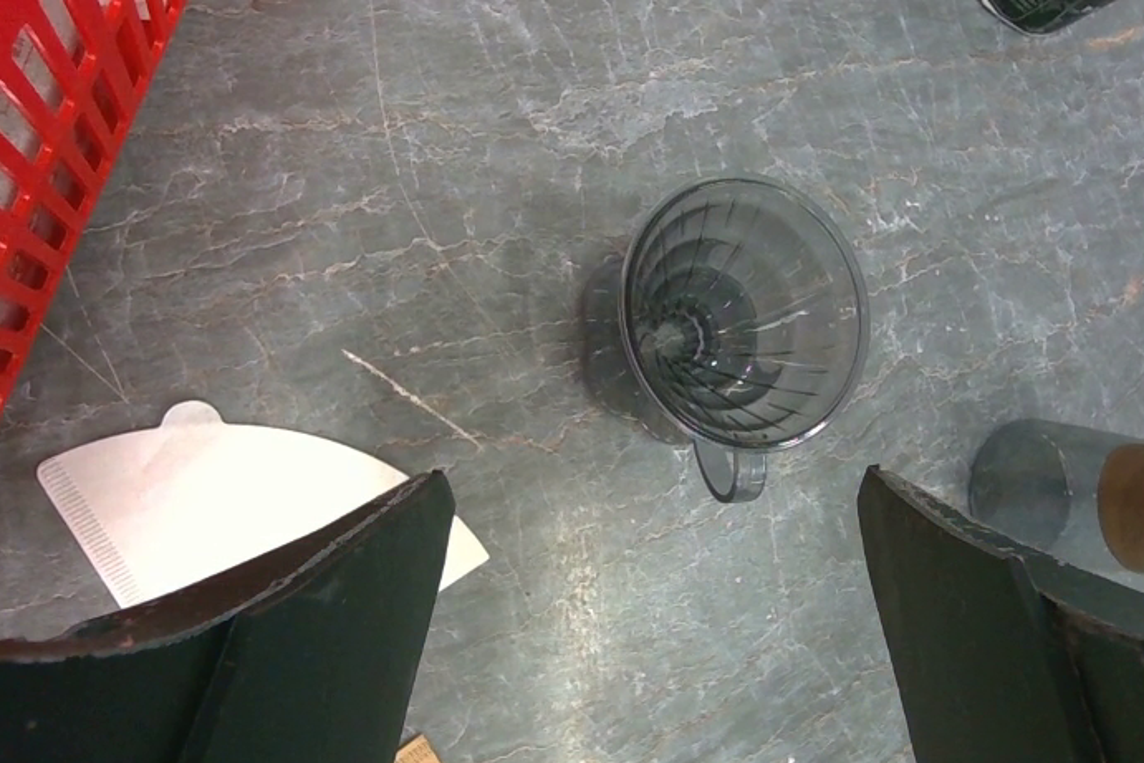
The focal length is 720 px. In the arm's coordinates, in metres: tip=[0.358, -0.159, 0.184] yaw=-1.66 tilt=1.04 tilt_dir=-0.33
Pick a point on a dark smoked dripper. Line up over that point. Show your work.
Dark smoked dripper: at (745, 313)
Where the gripper would land: (506, 485)
Offset right in the image: about 0.099 m
Offset up in the image: about 0.077 m
Image right, in the arm's axes = (cos(yaw), sin(yaw)) = (cos(-1.66), sin(-1.66)) = (-0.089, -0.996)
Image up, in the arm's axes = (-sin(yaw), cos(yaw)) = (0.996, -0.089)
Move = offset right * image right + offset up * image up = 0.099 * (-0.089, -0.996) + 0.077 * (0.996, -0.089) = (0.068, -0.105) m
New position = tip + move = (0.358, -0.159) + (0.068, -0.105) = (0.426, -0.264) m
Length of the move = sqrt(0.068^2 + (-0.105)^2) = 0.125 m
Lined up already (within 0.02 m)? 0.125 >= 0.02, so no
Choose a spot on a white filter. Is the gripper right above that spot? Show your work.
White filter: at (232, 490)
Where the gripper would land: (506, 485)
Offset right in the image: about -0.103 m
Offset up in the image: about -0.002 m
Image right, in the arm's axes = (cos(yaw), sin(yaw)) = (cos(-1.66), sin(-1.66)) = (-0.089, -0.996)
Image up, in the arm's axes = (-sin(yaw), cos(yaw)) = (0.996, -0.089)
Move = offset right * image right + offset up * image up = -0.103 * (-0.089, -0.996) + (-0.002) * (0.996, -0.089) = (0.007, 0.103) m
New position = tip + move = (0.358, -0.159) + (0.007, 0.103) = (0.365, -0.056) m
Length of the move = sqrt(0.007^2 + 0.103^2) = 0.103 m
Lined up (within 0.02 m)? 0.103 >= 0.02, so no
